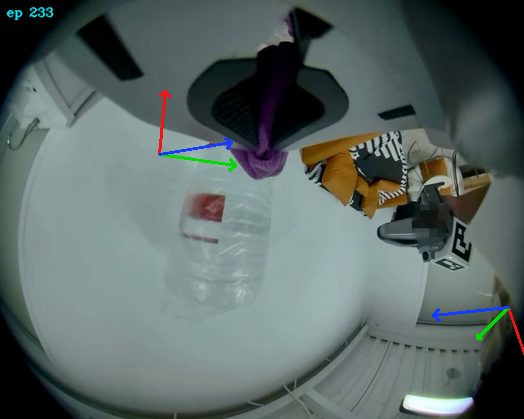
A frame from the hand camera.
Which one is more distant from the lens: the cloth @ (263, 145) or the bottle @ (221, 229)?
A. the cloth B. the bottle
B

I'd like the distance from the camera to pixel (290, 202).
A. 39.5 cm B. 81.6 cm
B

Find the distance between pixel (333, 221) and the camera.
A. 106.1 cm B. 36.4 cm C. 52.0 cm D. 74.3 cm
A

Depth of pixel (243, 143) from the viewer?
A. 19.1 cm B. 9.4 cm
B

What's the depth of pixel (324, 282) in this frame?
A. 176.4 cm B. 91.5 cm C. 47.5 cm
B

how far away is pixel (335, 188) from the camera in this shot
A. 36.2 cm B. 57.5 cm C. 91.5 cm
C

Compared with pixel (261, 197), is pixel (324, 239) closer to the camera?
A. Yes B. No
B

